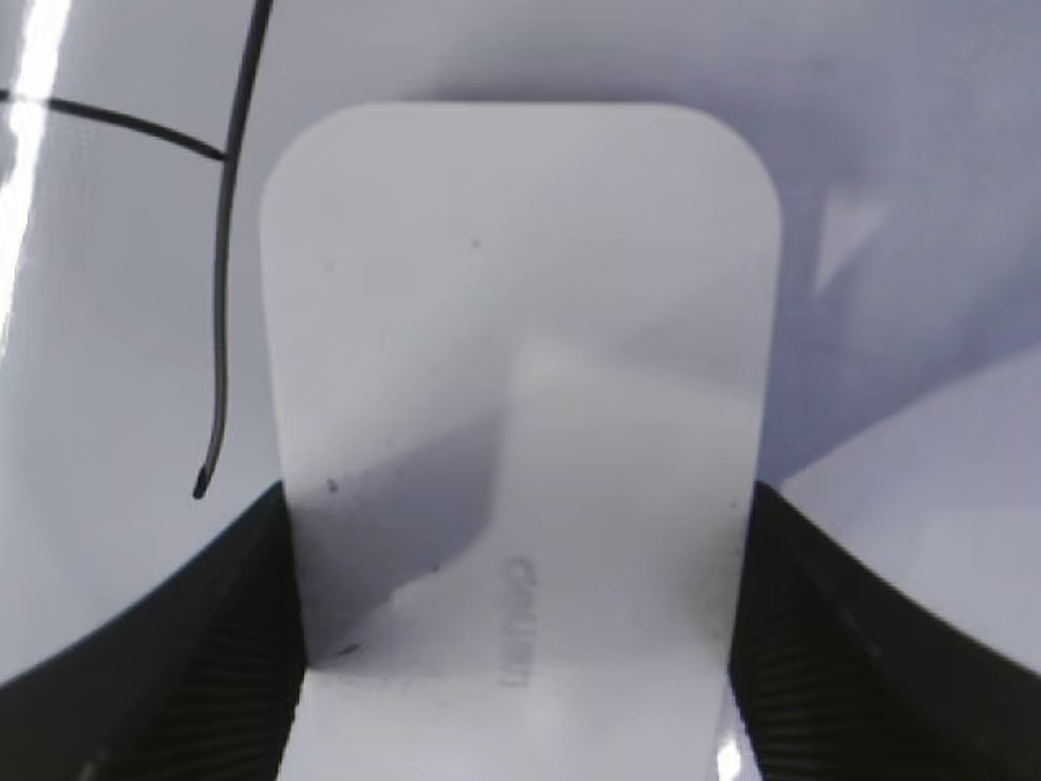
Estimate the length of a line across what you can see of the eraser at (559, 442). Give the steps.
Physical span ≈ 6.1 cm
Edges: (280, 442), (757, 442)
Span in pixels = 757 − 280 = 477 px
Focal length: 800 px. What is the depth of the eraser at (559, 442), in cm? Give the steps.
Distance from the camera = focal length × physical span / span in pixels = 800 × 6.1 / 477 = 10.2 cm
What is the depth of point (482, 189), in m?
0.09
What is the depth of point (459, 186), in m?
0.09
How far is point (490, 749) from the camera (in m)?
0.12
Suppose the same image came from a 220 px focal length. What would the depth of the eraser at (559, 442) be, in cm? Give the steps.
Distance from the camera = focal length × physical span / span in pixels = 220 × 6.1 / 477 = 2.8 cm
